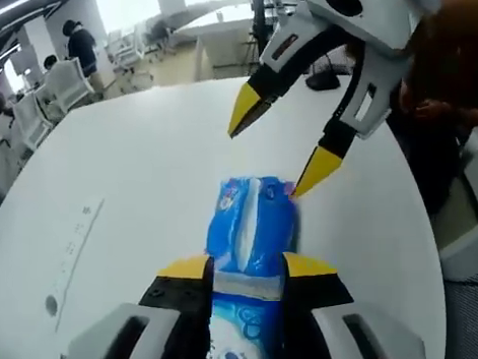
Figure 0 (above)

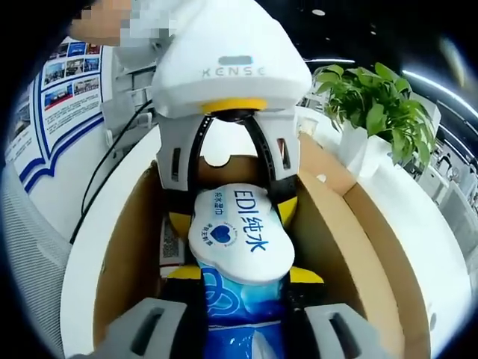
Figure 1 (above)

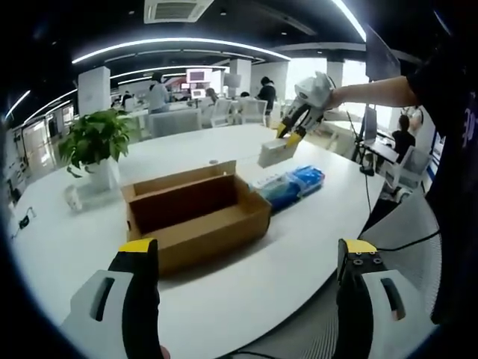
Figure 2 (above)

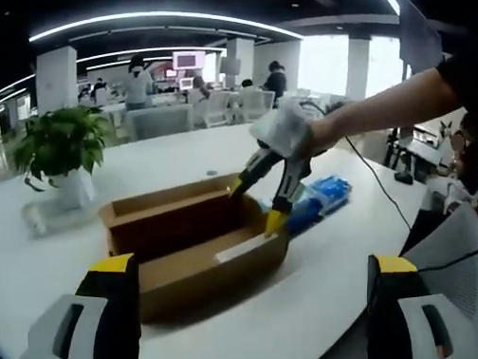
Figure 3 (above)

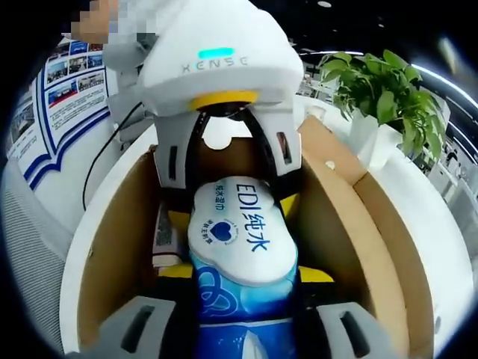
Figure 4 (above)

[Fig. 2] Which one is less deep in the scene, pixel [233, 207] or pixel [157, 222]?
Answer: pixel [157, 222]
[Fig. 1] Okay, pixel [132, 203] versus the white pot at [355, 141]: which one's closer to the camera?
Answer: pixel [132, 203]
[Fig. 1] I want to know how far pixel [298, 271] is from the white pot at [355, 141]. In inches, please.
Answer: 15.2
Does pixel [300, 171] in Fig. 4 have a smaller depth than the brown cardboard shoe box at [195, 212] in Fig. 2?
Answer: Yep.
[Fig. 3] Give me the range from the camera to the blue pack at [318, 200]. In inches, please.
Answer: 18.2
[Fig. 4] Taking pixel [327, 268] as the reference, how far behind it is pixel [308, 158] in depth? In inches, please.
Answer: 2.1
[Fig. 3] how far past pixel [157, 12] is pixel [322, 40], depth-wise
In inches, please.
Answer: 62.5
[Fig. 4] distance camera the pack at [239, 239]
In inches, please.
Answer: 3.8
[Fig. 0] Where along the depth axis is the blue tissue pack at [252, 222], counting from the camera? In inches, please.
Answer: 8.9
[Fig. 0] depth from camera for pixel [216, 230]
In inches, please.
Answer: 9.4
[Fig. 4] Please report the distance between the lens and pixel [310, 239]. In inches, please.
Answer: 4.3
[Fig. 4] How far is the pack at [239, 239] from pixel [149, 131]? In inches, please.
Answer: 19.3
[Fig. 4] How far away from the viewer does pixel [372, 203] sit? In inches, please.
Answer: 6.9
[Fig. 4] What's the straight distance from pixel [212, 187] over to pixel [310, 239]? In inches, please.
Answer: 3.6
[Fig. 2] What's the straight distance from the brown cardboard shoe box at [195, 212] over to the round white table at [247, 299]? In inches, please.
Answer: 9.9
